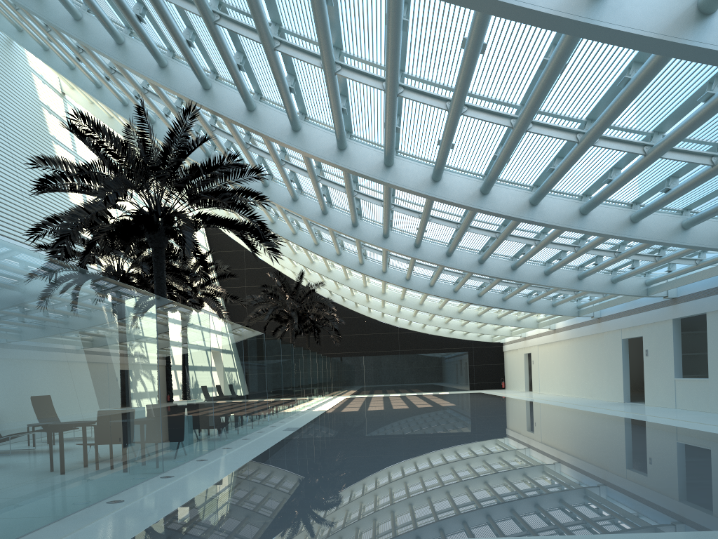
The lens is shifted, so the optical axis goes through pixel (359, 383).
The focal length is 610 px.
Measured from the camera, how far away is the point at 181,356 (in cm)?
1010

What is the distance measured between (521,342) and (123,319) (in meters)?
31.7

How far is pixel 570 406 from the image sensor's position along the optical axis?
70.8ft

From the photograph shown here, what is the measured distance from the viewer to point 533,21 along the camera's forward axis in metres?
5.69

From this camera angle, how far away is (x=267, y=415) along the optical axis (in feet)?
57.4

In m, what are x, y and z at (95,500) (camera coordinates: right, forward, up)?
(-2.98, 6.92, -1.33)

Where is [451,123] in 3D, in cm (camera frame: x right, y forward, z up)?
(136, 902, 383)

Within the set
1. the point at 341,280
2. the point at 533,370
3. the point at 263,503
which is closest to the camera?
the point at 263,503

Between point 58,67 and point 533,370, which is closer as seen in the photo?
point 58,67

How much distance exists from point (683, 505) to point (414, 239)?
13.1m

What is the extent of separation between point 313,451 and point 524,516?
6.15 metres

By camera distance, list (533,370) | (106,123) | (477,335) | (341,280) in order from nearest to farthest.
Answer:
(106,123) → (341,280) → (533,370) → (477,335)

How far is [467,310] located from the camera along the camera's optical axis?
29.8 m

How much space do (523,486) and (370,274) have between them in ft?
58.0

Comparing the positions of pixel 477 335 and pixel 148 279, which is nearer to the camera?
pixel 148 279

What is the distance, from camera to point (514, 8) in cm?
558

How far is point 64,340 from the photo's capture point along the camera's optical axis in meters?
6.38

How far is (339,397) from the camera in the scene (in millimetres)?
39813

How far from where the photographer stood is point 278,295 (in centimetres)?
3029

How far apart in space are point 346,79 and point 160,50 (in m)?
4.63

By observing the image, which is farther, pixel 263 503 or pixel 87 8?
pixel 87 8

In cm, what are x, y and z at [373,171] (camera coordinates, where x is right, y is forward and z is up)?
(28, 1172, 406)

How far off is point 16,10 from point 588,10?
15481mm
